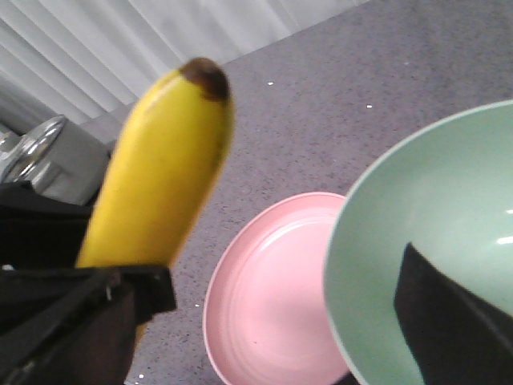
What distance separates the bowl near (437,192) from the camera?
0.291m
how far away is the bowl near (437,192) from the banana near (171,148)
0.230m
What's the camera depth reading for the banana?
0.128m
Let's figure out how wide the banana is.
0.036m
